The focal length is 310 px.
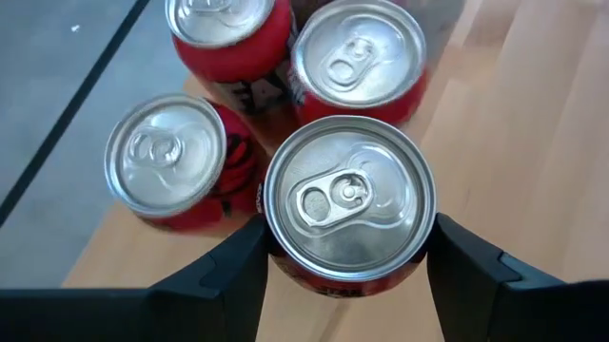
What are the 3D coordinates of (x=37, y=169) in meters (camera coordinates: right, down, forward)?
(-1.232, -0.022, 1.391)

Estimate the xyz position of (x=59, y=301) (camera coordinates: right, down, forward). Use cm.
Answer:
(-2.9, 1.5, 3.5)

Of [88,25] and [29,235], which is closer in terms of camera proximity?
[29,235]

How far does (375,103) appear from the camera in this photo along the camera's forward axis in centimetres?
12.5

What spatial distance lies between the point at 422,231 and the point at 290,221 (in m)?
0.04

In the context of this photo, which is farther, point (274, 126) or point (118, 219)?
point (118, 219)

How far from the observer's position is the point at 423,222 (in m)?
0.09

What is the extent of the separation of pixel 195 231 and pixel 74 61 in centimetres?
188.1

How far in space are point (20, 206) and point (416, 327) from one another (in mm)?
1706

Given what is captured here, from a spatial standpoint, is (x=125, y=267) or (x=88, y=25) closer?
(x=125, y=267)

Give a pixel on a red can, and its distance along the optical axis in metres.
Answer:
[349, 201], 0.097 metres

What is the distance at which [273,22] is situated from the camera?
0.15 metres

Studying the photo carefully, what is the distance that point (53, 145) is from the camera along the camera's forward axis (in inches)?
55.60

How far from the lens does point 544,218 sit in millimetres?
352

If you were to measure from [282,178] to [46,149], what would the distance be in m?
1.78

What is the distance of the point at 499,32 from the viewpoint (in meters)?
0.42

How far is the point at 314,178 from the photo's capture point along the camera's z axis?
101mm

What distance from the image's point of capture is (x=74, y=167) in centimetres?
135.9
